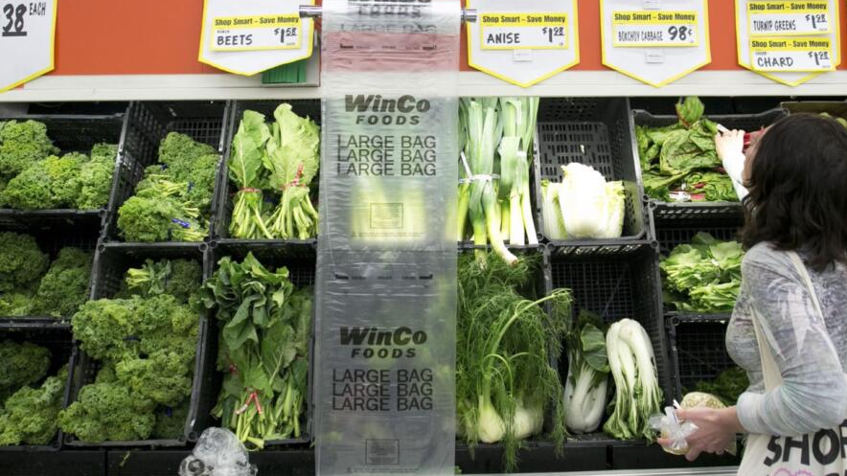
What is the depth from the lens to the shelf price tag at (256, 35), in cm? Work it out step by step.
Edge pixels: (212, 34), (302, 31)
True size across the view ≈ 30.2 cm
Apparent size = √((302 − 212)² + (34 − 31)²) = 90 px
Focal length ≈ 700 px
Depth = focal length × true size / apparent size = 700 × 30.2 / 90 = 234.9 cm
